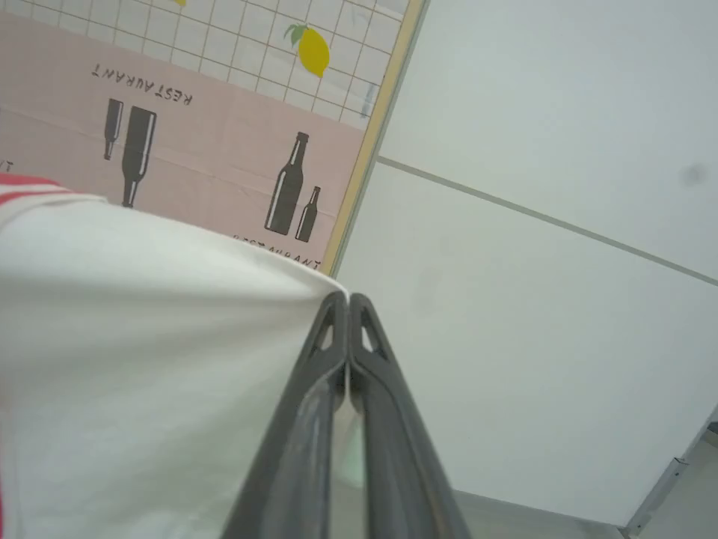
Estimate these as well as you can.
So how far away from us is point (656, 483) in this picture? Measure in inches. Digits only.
44.5
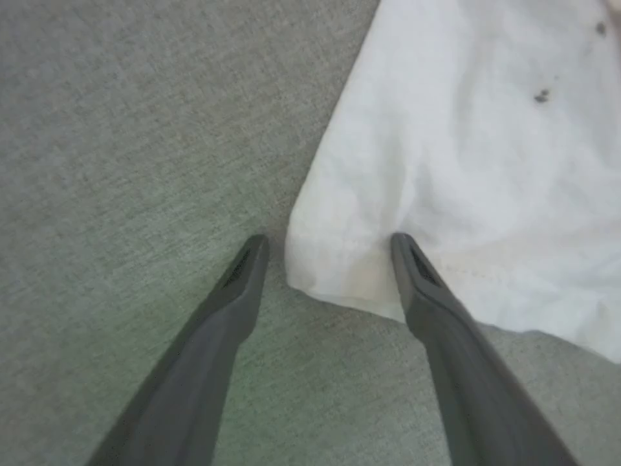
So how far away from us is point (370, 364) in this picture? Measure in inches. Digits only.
4.0
